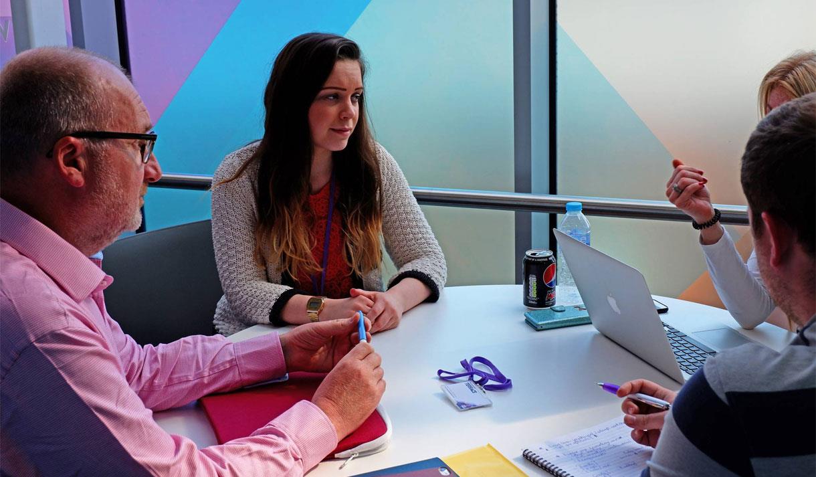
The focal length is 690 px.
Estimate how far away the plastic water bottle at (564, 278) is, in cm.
197.3
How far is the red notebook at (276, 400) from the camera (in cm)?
127.1
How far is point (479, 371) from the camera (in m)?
1.387
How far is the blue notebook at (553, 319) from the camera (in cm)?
167.7
